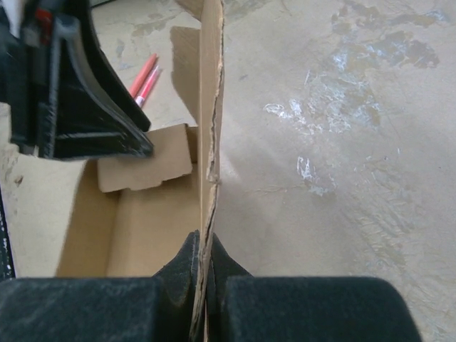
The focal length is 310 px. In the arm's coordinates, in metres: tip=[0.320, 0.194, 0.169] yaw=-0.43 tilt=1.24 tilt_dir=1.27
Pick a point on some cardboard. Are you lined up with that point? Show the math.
Cardboard: at (145, 199)
Going straight down, the gripper lands at: (261, 289)
Gap right in the image: about -0.102 m
Gap up in the image: about 0.088 m
Image right, in the arm's axes = (cos(yaw), sin(yaw)) = (cos(-0.43), sin(-0.43)) = (0.909, -0.417)
Image up, in the arm's axes = (-sin(yaw), cos(yaw)) = (0.417, 0.909)
Move = gap right * image right + gap up * image up = -0.102 * (0.909, -0.417) + 0.088 * (0.417, 0.909) = (-0.056, 0.123) m
Target = tip + move = (0.320, 0.194) + (-0.056, 0.123) = (0.264, 0.317) m
Length of the move = sqrt((-0.056)^2 + 0.123^2) = 0.135 m
Lined up (within 0.02 m)? 0.135 >= 0.02, so no
